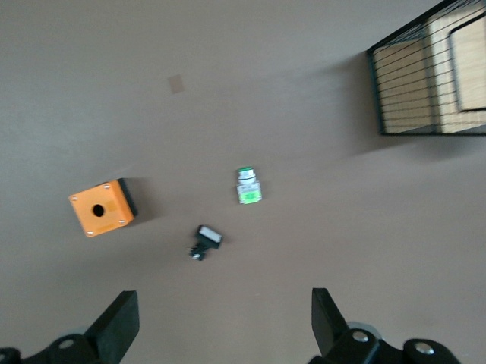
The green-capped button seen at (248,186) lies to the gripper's right.
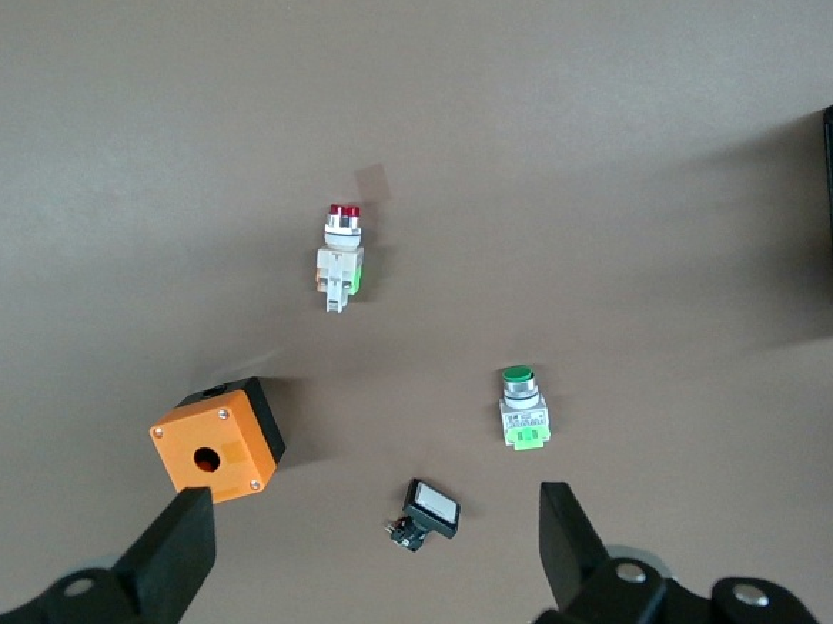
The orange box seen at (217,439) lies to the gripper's left.
